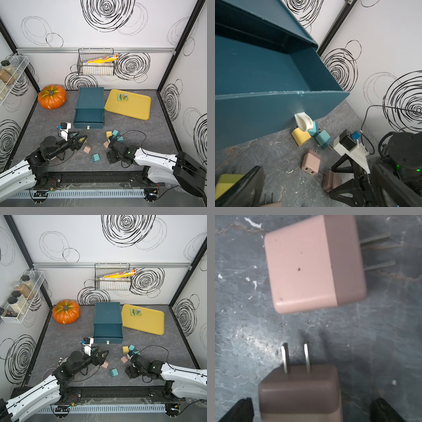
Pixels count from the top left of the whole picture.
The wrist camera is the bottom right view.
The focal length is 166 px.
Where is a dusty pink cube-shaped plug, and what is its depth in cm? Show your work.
Position in the image: (301, 411)
Edge pixels: (259, 406), (341, 400)
Size in the image = √((341 − 259)² + (406 − 400)²) = 82 px
Real size ≈ 4.2 cm
Distance from the camera = focal length × real size ÷ size in the image = 166 × 4.2 ÷ 82 = 8.5 cm
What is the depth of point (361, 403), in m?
0.10
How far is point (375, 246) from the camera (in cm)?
9.7
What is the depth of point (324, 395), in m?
0.08
